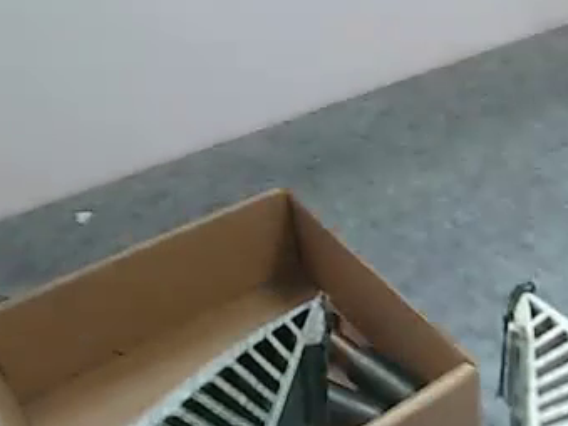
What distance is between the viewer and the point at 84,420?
345mm

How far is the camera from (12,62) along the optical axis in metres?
0.450

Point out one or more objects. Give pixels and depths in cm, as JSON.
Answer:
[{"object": "cardboard box", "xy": [7, 378], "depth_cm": 34.9}]

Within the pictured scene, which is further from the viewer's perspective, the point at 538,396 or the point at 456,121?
the point at 456,121

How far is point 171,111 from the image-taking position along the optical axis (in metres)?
0.501

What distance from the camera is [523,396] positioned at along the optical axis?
0.337ft

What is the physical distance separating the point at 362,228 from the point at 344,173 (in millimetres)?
57

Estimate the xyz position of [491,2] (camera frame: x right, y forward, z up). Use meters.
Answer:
(0.156, 0.555, 0.159)

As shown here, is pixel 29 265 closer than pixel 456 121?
Yes

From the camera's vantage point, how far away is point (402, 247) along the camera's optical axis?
0.401 m

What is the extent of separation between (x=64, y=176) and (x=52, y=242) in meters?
0.051

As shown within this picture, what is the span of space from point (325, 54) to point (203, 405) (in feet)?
1.453

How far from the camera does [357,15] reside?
51.8 centimetres

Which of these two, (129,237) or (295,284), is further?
(129,237)

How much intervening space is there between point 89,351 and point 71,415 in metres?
0.029

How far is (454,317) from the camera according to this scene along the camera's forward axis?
0.353 m

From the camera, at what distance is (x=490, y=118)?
48.7 cm

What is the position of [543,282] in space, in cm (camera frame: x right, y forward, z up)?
(12.6, 35.9, -3.4)
